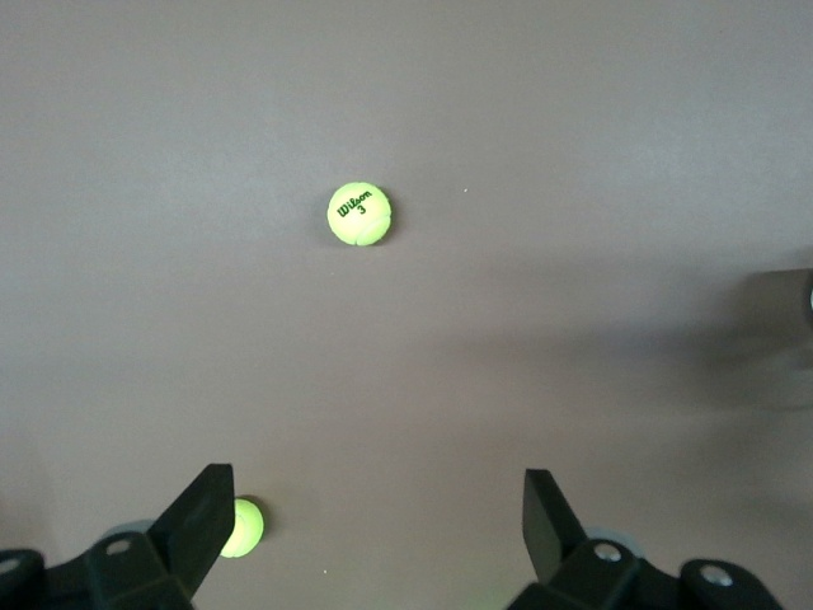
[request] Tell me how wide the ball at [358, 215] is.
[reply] roughly 2.7 inches
